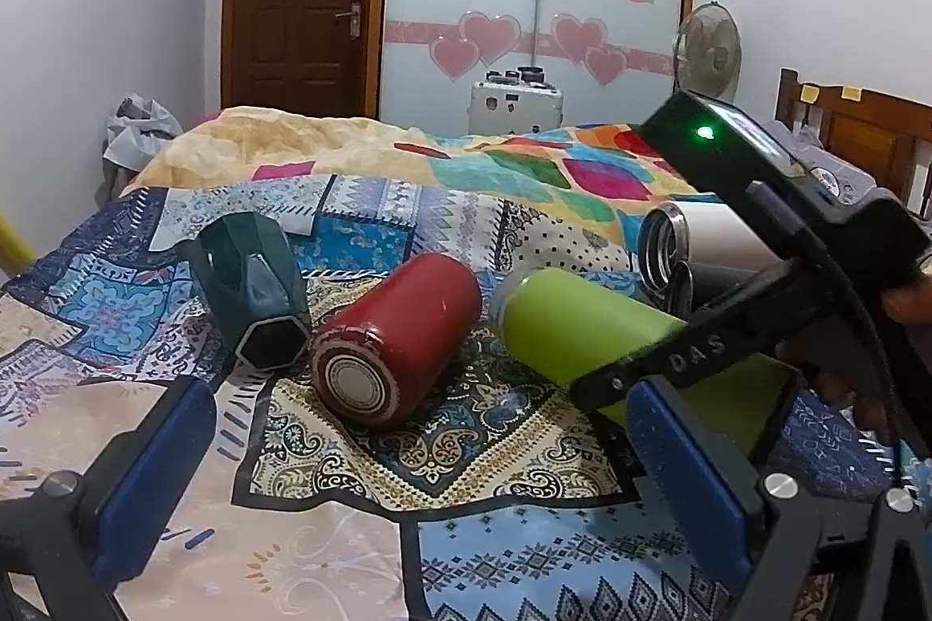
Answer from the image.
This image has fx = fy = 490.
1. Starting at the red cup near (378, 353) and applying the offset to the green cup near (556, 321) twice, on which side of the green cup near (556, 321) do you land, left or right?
right
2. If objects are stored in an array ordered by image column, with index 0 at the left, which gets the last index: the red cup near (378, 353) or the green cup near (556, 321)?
the green cup
